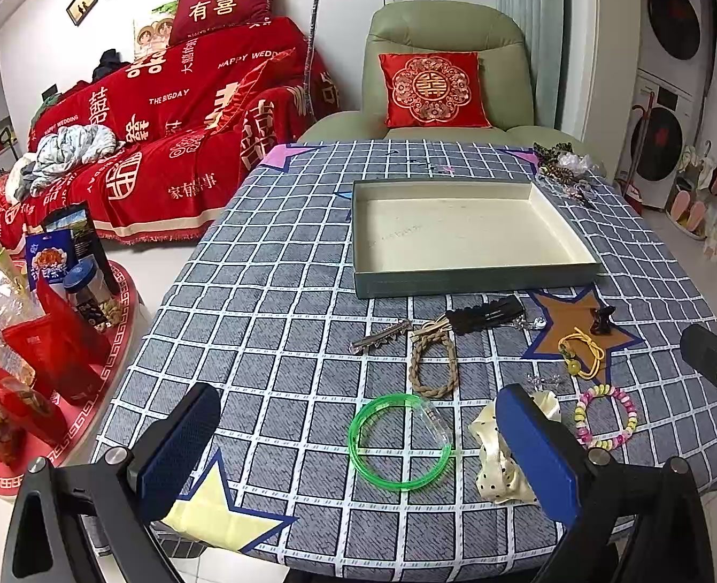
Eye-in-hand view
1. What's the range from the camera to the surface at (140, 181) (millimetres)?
About 1165 millimetres.
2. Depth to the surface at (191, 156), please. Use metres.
About 1.123 metres.
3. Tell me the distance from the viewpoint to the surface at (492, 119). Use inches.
About 45.6 inches.
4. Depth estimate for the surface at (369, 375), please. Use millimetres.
About 275 millimetres.
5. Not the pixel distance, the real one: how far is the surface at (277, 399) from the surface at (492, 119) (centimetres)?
About 135.9 centimetres.
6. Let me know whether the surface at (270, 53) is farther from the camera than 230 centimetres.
No.
